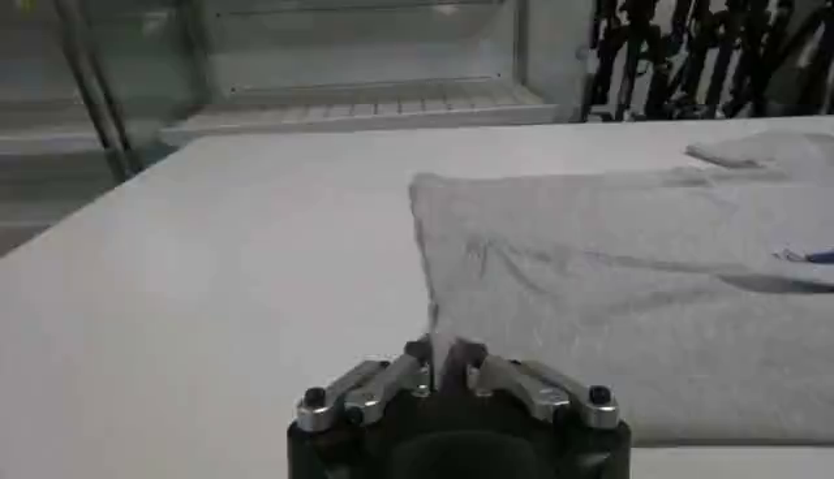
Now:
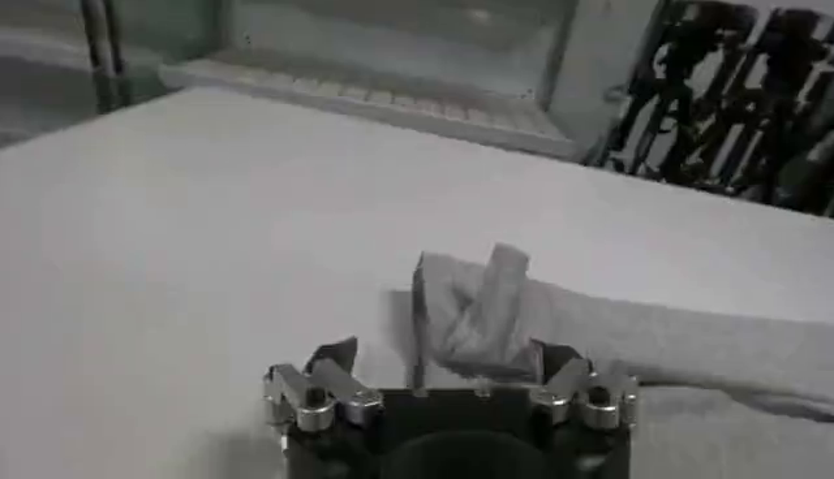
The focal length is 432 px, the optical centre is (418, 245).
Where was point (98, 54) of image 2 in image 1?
[105, 134]
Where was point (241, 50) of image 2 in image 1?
[229, 99]
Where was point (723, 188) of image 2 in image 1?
[713, 113]
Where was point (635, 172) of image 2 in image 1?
[620, 118]
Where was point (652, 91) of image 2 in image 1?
[623, 38]
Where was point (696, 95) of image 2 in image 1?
[663, 32]
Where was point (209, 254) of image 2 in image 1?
[246, 270]
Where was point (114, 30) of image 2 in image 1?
[115, 110]
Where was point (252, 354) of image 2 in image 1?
[300, 334]
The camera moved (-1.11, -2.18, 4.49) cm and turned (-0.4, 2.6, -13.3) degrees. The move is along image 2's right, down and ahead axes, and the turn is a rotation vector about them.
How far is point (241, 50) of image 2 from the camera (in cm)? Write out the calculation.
Same point in image 1: (229, 99)
Lens distortion: small
Without the rotation = (229, 99) rotated by (0.4, -2.6, 13.3) degrees = (245, 50)
Parallax in x = 245 - 241 = 4 px, too small to triangulate
Estimated depth: about 115.8 cm
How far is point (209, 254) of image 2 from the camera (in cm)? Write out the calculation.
Same point in image 1: (246, 270)
Lens distortion: small
Without the rotation = (246, 270) rotated by (0.4, -2.6, 13.3) degrees = (222, 224)
Parallax in y = 224 - 254 = -30 px
Pixels from centre = 224 - 245 = -21 px
Depth = (focal length * move down - pixels from centre * move ahead) / parallax = (432 * (-2.18) - (-21) * 4.49) / (-30) = (-941.76 - (-94.29)) / (-30) = -847.47 / (-30) = 28.2 cm
